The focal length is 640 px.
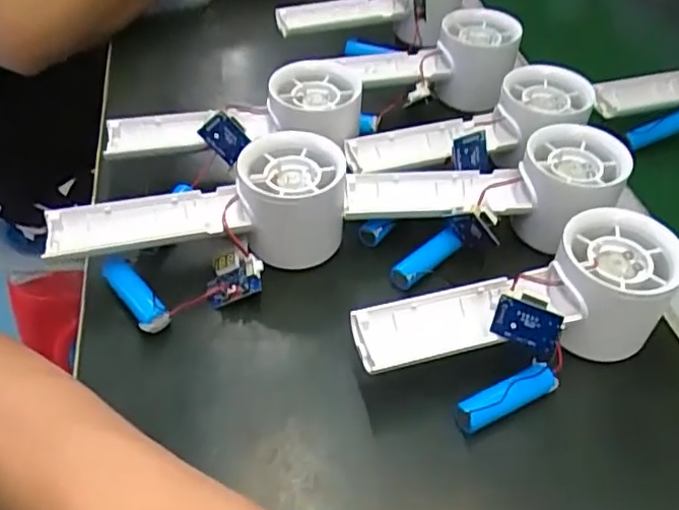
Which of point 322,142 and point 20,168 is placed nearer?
point 322,142

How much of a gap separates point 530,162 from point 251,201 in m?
0.16

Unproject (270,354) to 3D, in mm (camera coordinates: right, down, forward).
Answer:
(-35, 51, 327)

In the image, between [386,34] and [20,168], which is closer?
[386,34]

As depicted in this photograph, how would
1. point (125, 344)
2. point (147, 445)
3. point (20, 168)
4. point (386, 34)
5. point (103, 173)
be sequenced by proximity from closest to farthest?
1. point (147, 445)
2. point (125, 344)
3. point (103, 173)
4. point (386, 34)
5. point (20, 168)

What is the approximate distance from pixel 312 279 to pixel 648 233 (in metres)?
0.18

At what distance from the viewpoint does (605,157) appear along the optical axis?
1.187ft

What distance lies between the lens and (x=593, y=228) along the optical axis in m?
0.32

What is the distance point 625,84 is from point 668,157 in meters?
0.07

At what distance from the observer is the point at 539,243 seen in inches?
14.67

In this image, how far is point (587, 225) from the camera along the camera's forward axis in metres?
0.32

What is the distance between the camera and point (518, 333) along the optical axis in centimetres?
28.2

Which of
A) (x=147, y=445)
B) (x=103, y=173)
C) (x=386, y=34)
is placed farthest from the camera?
(x=386, y=34)

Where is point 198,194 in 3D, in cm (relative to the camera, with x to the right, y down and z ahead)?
(-7.8, -3.3, 35.4)

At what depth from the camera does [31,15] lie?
48.9 cm

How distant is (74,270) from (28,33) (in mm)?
369

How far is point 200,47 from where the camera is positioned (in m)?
0.61

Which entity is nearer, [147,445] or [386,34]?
[147,445]

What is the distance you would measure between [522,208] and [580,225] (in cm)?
4.3

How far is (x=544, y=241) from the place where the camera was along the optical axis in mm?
370

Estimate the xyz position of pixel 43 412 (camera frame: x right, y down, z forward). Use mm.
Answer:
(-108, 58, 236)

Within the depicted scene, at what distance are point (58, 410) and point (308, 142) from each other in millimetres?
190

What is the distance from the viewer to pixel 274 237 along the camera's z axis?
0.34 m
